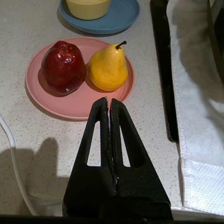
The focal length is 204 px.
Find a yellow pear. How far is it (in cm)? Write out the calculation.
Location: (108, 66)
Opposite edges: (103, 48), (112, 90)
Span in pixels = √((112 - 103)² + (90 - 48)²) = 43 px
Actual span ≈ 7.6 cm
Depth = focal length × actual span / span in pixels = 204 × 7.6 / 43 = 36.1 cm
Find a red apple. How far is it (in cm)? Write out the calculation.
Location: (64, 66)
Opposite edges: (51, 47), (76, 89)
Span in pixels = √((76 - 51)² + (89 - 47)²) = 49 px
Actual span ≈ 7.9 cm
Depth = focal length × actual span / span in pixels = 204 × 7.9 / 49 = 32.9 cm
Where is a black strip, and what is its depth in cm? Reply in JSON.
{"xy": [162, 62], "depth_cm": 43.7}
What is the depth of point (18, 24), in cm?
48.3
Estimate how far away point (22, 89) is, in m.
0.38
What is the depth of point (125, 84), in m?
0.39
